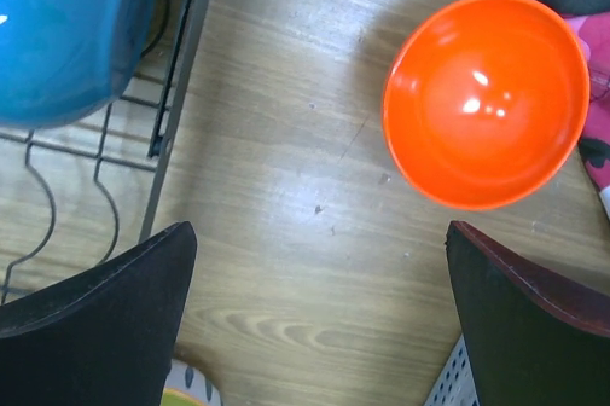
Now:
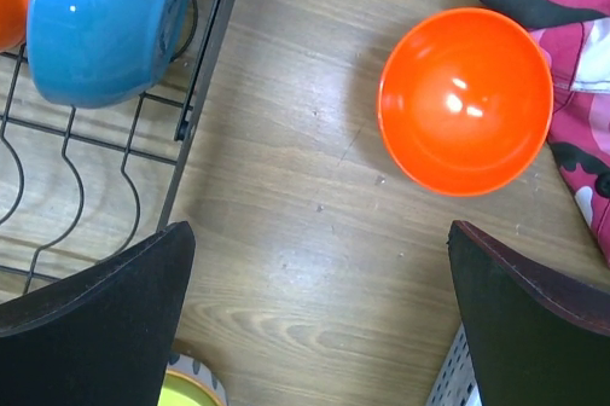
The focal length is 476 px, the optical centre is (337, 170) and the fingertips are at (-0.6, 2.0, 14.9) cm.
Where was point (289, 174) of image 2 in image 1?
[283, 173]
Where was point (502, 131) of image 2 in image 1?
[527, 135]
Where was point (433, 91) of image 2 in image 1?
[449, 86]
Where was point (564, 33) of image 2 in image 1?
out of view
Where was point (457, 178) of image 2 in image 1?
[472, 188]
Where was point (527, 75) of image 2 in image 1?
[561, 72]
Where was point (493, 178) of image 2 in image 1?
[512, 189]
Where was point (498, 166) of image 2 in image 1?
[519, 176]
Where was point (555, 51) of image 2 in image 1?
[596, 43]
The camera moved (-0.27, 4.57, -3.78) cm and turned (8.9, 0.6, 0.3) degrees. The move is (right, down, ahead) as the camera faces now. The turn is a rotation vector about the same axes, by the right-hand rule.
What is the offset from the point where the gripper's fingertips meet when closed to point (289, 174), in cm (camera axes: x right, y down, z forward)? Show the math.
Same point in image 1: (283, 173)
Lens distortion: small
Corrected for the turn = (283, 173) rotated by (-8.9, -0.6, -0.3) degrees = (277, 248)
Shift in y = 248 - 174 = 74 px
Pixels from centre = 248 - 170 = 78 px
Depth = (focal length * move down - pixels from centre * move ahead) / shift = (476 * 4.57 - 78 * (-3.78)) / 74 = (2175.32 - (-294.84)) / 74 = 2470.16 / 74 = 33.4 cm
Right of the camera = (x - centre x) * depth / focal length = (289 - 337) * 33.4 / 476 = -3.4 cm
Down from the camera = (y - centre y) * depth / focal length = (174 - 170) * 33.4 / 476 = 0.3 cm
From the fingertips = (right, down, depth) - fingertips = (-3.4, 0.3, 33.4) - (-0.6, 2.0, 14.9) = (-2.8, -1.7, 18.5) cm
Would closing now pinch that exact spot? no
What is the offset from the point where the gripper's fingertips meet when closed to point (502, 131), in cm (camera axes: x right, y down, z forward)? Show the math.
Same point in image 1: (527, 135)
Lens distortion: small
Corrected for the turn = (527, 135) rotated by (-8.9, -0.6, -0.3) degrees = (521, 208)
Shift in y = 208 - 131 = 77 px
Pixels from centre = 208 - 170 = 38 px
Depth = (focal length * move down - pixels from centre * move ahead) / shift = (476 * 4.57 - 38 * (-3.78)) / 77 = (2175.32 - (-143.64)) / 77 = 2318.96 / 77 = 30.1 cm
Right of the camera = (x - centre x) * depth / focal length = (502 - 337) * 30.1 / 476 = 10.4 cm
Down from the camera = (y - centre y) * depth / focal length = (131 - 170) * 30.1 / 476 = -2.5 cm
From the fingertips = (right, down, depth) - fingertips = (10.4, -2.5, 30.1) - (-0.6, 2.0, 14.9) = (11.0, -4.5, 15.2) cm
Would closing now pinch that exact spot? no
